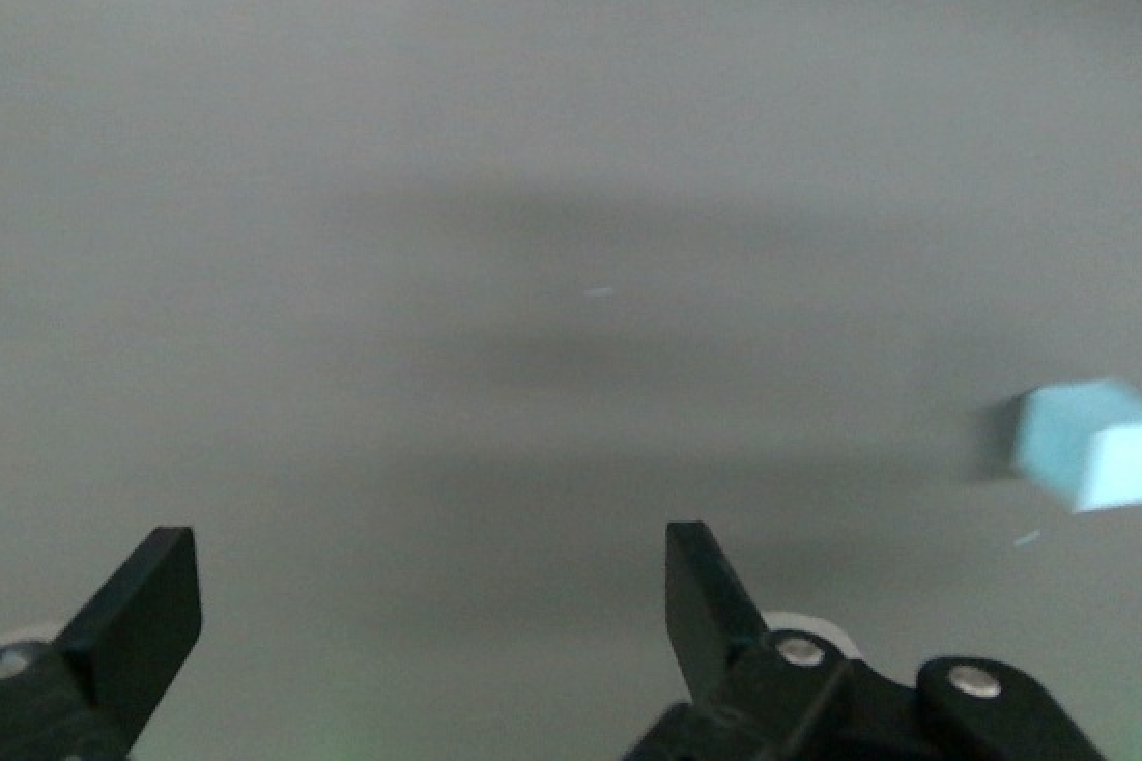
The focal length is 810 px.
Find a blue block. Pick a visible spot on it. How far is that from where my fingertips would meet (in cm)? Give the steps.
Where the fingertips would meet: at (434, 576), depth ≈ 16.4 cm
Blue block: at (1080, 430), depth ≈ 54.7 cm
Ahead = object depth - fingertip depth = 54.7 - 16.4 = 38.3 cm
Right of the fingertips ≈ 41.9 cm
Down from the fingertips ≈ 4.6 cm
Straight-line distance = √(ahead² + right² + down²) = √(38.3² + 41.9² + 4.6²) = 57.0 cm
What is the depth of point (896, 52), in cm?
49.0
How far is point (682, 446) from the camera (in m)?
0.556
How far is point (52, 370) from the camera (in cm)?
49.1
